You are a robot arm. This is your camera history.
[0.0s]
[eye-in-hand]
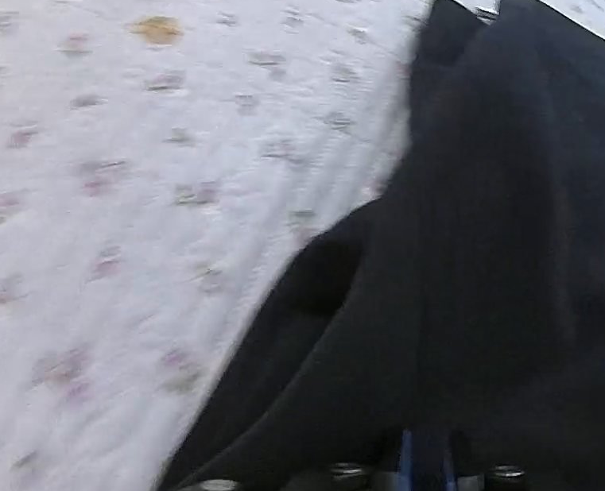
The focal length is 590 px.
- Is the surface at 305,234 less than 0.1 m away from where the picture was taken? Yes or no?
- no
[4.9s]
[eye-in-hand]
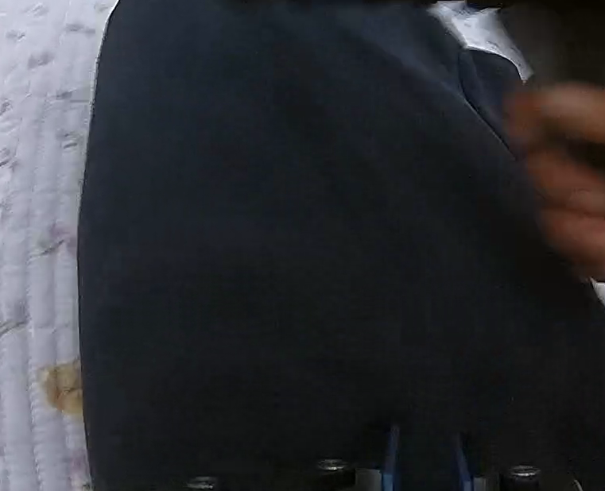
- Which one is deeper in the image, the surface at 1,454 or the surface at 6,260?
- the surface at 6,260
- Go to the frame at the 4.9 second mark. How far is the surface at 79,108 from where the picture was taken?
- ~0.261 m
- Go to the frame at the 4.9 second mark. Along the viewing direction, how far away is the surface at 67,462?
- ~0.164 m
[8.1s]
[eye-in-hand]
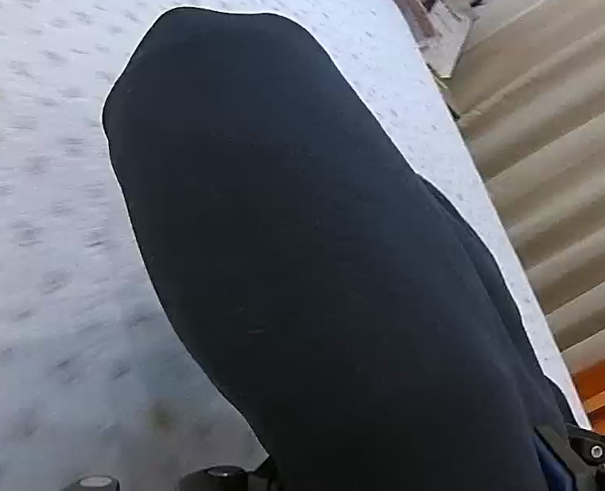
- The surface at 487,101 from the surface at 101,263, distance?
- ~2.026 m
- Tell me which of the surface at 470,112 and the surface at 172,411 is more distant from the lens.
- the surface at 470,112
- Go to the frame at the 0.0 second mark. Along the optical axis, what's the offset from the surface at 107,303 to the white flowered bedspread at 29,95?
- ~0.037 m
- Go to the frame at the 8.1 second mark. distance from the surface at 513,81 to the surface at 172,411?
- ~2.050 m
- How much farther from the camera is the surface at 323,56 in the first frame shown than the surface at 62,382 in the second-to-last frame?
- 0.115 m
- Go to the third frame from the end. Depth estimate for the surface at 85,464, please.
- ~0.168 m
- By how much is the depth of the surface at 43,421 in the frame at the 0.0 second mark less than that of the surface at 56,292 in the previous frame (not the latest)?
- 0.028 m
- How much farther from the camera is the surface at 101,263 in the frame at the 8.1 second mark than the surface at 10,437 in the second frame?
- 0.173 m
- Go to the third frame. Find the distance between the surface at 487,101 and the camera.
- ~2.110 m
